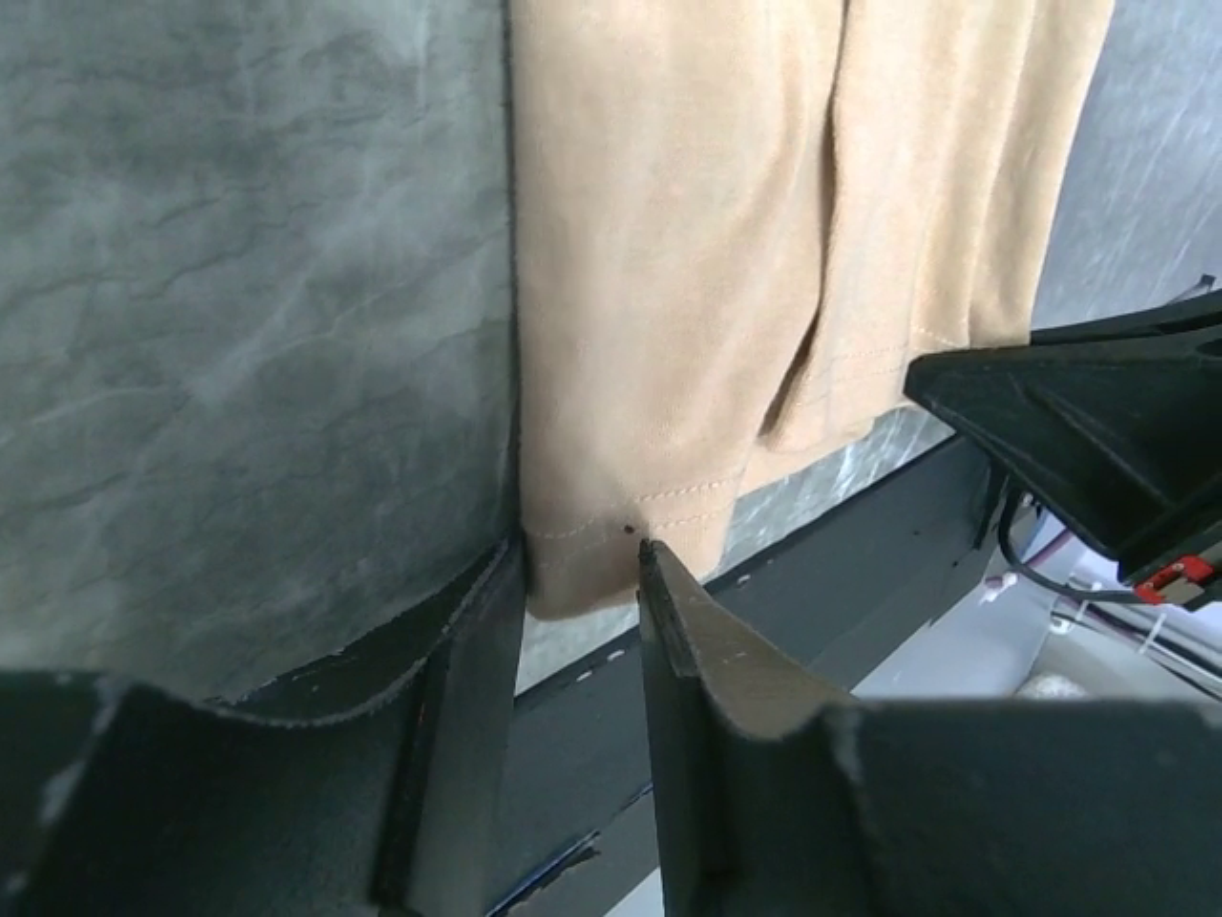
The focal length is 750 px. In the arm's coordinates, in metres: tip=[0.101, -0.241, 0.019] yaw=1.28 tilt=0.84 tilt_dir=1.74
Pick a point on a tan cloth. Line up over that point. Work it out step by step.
Tan cloth: at (783, 199)
Spot straight below the gripper: (574, 549)
Offset right in the picture ~ 0.054 m
Offset up in the picture ~ 0.061 m
Picture right, in the arm's axes = (cos(yaw), sin(yaw)) = (cos(1.28), sin(1.28)) = (0.287, 0.958)
Picture up, in the arm's axes = (-sin(yaw), cos(yaw)) = (-0.958, 0.287)
Move = offset right * picture right + offset up * picture up = 0.054 * (0.287, 0.958) + 0.061 * (-0.958, 0.287) = (-0.043, 0.069) m
Goal = tip + move = (0.101, -0.241) + (-0.043, 0.069) = (0.058, -0.172) m
Distance to move = sqrt((-0.043)**2 + 0.069**2) = 0.081 m
Lined up before the move (within 0.02 m)? 0.081 >= 0.02, so no
